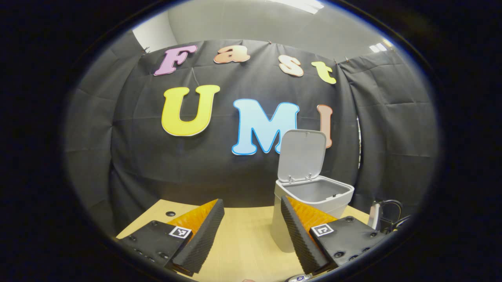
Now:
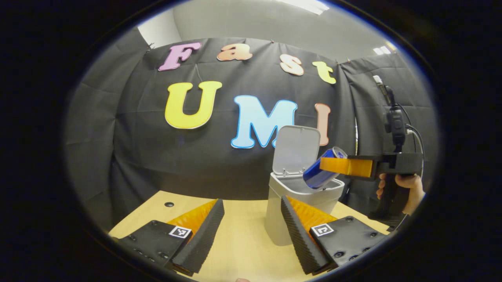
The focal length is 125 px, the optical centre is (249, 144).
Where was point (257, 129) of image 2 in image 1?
[259, 134]
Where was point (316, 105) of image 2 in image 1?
[318, 106]
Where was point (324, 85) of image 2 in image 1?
[325, 85]
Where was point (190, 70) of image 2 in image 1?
[186, 74]
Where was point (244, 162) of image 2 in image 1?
[246, 169]
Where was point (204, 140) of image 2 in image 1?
[204, 147]
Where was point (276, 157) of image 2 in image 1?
[281, 164]
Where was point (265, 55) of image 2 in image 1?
[263, 56]
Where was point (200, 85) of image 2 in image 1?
[197, 89]
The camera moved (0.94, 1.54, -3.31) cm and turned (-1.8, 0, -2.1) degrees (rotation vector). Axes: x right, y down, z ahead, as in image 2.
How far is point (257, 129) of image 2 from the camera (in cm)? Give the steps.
Same point in image 1: (259, 134)
Lens distortion: small
Corrected for the turn = (259, 134) rotated by (1.8, 0, 2.1) degrees = (259, 130)
Parallax in x = 259 - 257 = 2 px, too small to triangulate
Depth by eye ≈ 71.6 cm
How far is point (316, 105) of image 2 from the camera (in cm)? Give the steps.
Same point in image 1: (318, 106)
Lens distortion: too large to triangulate
Depth by eye ≈ 78.4 cm
